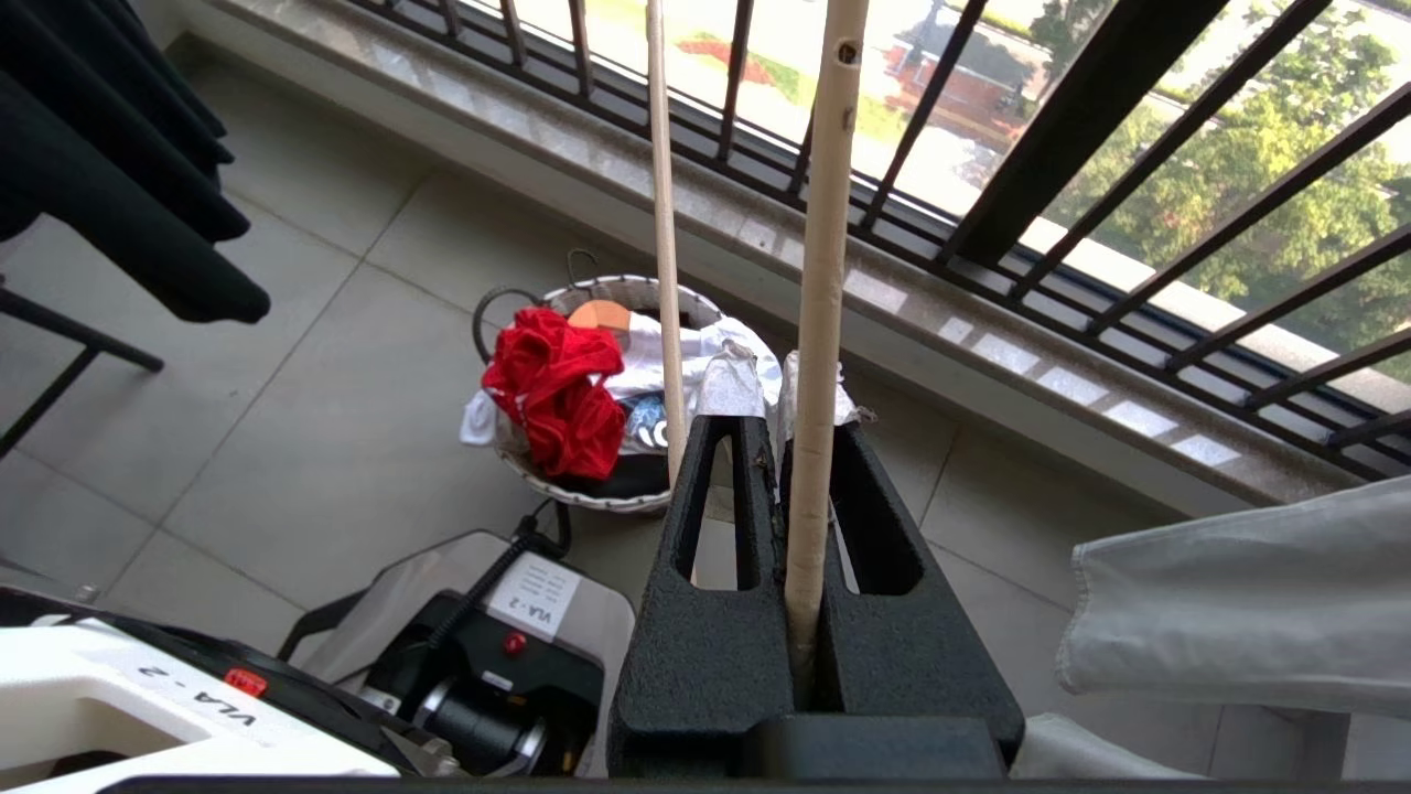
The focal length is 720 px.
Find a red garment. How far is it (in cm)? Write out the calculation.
Pixel: (566, 411)
Endpoints: (488, 369), (624, 420)
Apparent span = sqrt((624 - 488)^2 + (420 - 369)^2) = 145 px
Real span ≈ 18.6 cm
Distance = focal length * real span / apparent span = 720 * 18.6 / 145 = 92.4 cm
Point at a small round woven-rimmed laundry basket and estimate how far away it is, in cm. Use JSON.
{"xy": [629, 290], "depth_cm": 107.3}
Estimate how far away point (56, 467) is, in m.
1.279
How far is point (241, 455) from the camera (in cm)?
129.0
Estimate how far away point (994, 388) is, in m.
1.183
